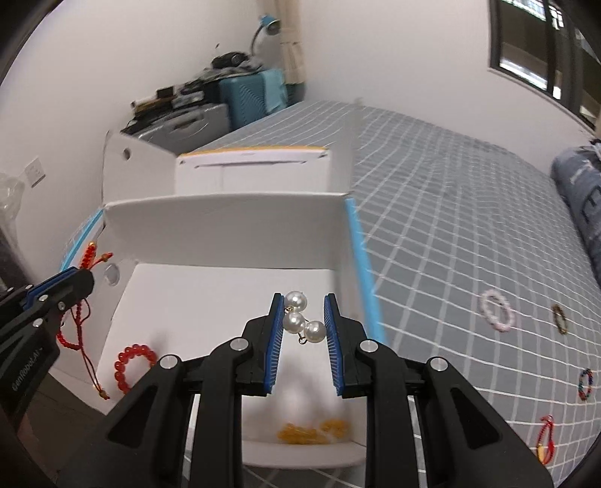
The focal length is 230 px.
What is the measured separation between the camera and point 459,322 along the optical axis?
0.807 feet

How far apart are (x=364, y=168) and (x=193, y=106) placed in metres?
0.764

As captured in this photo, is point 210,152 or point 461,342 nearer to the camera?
point 461,342

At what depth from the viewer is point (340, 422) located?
17.4 centimetres

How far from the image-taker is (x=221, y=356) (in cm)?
6.7

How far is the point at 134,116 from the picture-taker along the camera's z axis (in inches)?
25.73

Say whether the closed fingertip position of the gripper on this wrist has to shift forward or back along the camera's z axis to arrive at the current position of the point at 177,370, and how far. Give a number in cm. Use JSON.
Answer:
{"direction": "back", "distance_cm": 7.2}

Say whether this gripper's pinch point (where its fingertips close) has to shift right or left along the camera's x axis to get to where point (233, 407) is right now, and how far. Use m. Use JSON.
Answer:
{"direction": "left", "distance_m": 0.020}

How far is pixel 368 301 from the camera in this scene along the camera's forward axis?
0.493 ft

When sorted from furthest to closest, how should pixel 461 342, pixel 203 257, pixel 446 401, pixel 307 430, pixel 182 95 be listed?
1. pixel 182 95
2. pixel 203 257
3. pixel 461 342
4. pixel 307 430
5. pixel 446 401

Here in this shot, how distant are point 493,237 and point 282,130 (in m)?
0.805

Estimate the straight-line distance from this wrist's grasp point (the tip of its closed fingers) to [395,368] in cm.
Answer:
7.3

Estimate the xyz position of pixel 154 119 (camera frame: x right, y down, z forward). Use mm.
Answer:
(-600, -492, 663)

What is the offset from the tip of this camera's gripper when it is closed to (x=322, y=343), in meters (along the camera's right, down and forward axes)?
(0.015, 0.074, 0.111)

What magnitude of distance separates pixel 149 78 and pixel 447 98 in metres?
1.330

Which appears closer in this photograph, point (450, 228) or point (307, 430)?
point (307, 430)

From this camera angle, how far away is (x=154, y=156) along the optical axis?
0.352 metres

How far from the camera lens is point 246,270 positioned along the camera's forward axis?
0.311 metres

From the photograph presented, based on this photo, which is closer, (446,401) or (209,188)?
(446,401)

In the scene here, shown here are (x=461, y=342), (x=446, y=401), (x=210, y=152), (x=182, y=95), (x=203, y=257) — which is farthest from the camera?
(x=182, y=95)

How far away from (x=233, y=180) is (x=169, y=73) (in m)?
0.828

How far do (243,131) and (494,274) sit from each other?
37.05 inches

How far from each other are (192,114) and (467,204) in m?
0.990

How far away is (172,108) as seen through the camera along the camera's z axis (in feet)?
2.349

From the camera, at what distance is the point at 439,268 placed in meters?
0.323

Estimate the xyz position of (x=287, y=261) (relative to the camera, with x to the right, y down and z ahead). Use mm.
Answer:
(-25, 23, 303)

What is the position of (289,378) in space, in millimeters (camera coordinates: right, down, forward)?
(-18, 138, 211)
